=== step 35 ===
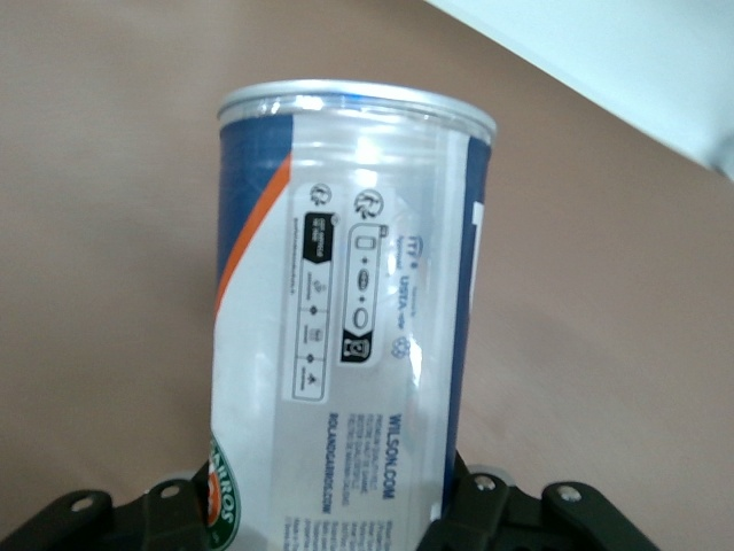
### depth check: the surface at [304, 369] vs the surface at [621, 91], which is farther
the surface at [621, 91]

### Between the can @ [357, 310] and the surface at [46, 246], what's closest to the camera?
the can @ [357, 310]

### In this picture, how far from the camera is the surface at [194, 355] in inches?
roughly 10.8 inches

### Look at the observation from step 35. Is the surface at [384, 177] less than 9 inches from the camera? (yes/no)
yes

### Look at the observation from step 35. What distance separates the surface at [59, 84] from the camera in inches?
roughly 11.6 inches

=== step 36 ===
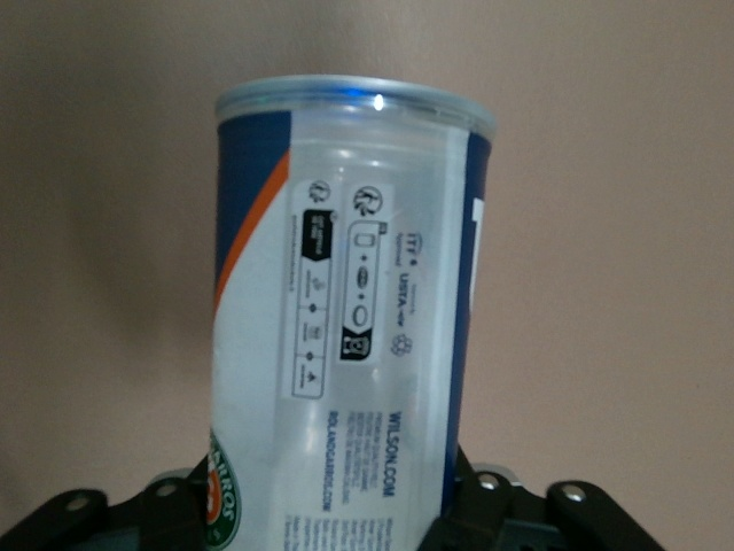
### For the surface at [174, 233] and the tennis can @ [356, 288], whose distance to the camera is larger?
the surface at [174, 233]

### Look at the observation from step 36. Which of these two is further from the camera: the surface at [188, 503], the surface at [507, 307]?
the surface at [507, 307]

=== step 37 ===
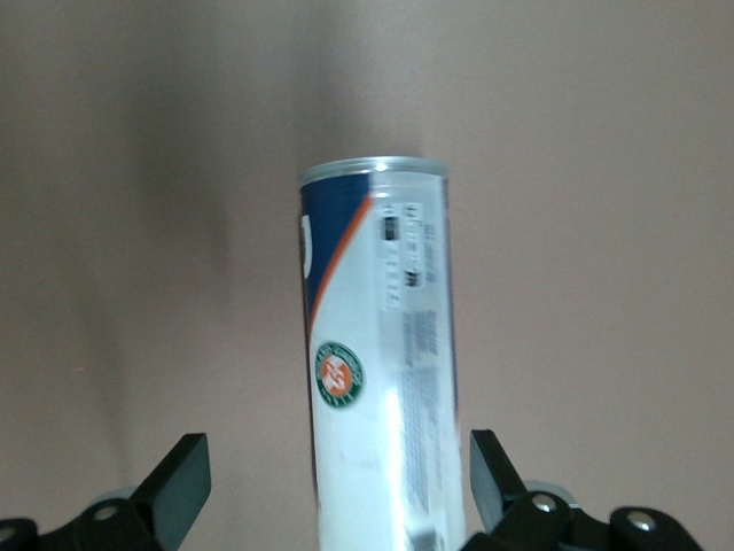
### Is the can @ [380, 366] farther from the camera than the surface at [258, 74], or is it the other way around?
the surface at [258, 74]

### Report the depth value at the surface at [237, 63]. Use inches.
roughly 10.2 inches

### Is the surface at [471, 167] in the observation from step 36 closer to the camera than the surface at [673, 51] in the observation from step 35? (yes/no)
yes

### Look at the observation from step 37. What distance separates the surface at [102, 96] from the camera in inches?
roughly 10.0 inches

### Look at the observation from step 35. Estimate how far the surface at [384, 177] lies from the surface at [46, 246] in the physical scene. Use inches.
roughly 10.9 inches

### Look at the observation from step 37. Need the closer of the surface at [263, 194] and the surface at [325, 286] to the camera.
the surface at [325, 286]

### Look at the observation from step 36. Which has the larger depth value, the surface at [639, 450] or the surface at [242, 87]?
the surface at [639, 450]

